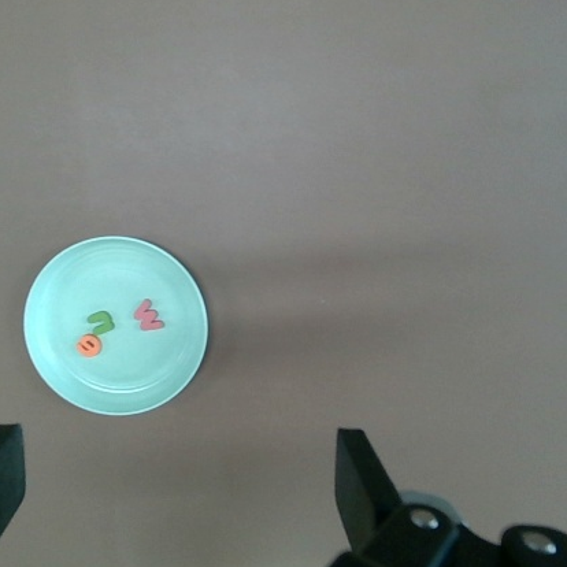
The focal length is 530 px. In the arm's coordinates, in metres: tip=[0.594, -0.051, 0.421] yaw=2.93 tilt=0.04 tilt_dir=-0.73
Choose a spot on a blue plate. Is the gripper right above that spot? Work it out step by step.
Blue plate: at (111, 297)
Where the gripper would land: (219, 263)
Gap right in the picture ≈ -0.120 m
Gap up in the picture ≈ -0.036 m
Picture right, in the arm's axes = (cos(yaw), sin(yaw)) = (cos(2.93), sin(2.93)) = (-0.978, 0.210)
Picture up, in the arm's axes = (-sin(yaw), cos(yaw)) = (-0.210, -0.978)
Move = gap right · picture right + gap up · picture up = -0.120 · (-0.978, 0.210) + (-0.036) · (-0.210, -0.978) = (0.125, 0.010) m
Target = tip + move = (0.594, -0.051) + (0.125, 0.010) = (0.719, -0.041) m
Length of the move = √(0.125² + 0.010²) = 0.125 m
Lined up (within 0.02 m)? 0.125 ≥ 0.02, so no
